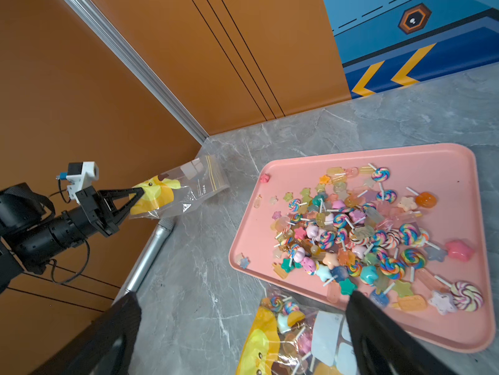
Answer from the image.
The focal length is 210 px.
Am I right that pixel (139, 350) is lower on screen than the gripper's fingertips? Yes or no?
Yes
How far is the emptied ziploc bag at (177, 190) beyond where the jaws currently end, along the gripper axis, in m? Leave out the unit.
0.363
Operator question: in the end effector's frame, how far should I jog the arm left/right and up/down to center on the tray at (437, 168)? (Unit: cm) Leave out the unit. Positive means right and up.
30.3, -4.0
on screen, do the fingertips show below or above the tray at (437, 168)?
Below
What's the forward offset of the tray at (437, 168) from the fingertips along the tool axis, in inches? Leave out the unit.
9.6
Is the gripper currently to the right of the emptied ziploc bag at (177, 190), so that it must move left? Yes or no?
Yes
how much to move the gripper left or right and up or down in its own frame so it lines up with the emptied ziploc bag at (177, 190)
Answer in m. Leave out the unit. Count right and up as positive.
-0.154, -0.144
